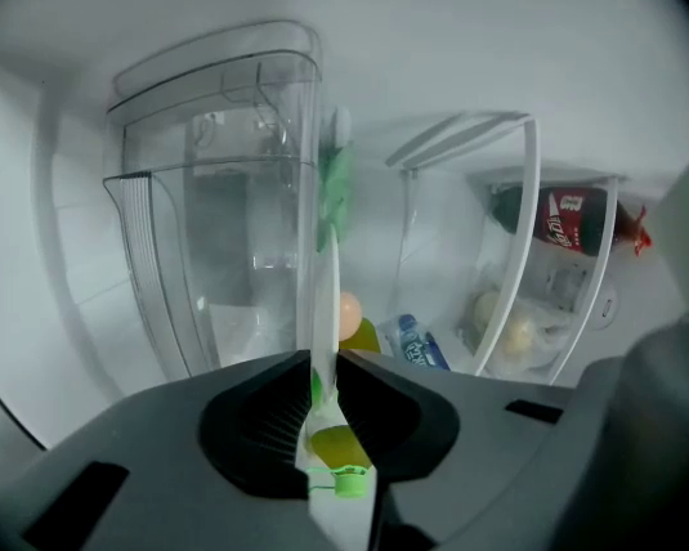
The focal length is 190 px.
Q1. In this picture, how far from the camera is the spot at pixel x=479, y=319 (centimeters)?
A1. 41.3 centimeters

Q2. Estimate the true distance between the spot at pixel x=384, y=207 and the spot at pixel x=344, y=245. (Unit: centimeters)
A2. 10.9 centimeters

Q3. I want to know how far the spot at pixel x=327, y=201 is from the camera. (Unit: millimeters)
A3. 248 millimeters

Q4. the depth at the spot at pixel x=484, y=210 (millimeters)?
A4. 382 millimeters

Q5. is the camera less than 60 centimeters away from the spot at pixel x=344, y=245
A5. yes

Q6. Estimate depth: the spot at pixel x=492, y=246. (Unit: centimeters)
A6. 41.3 centimeters

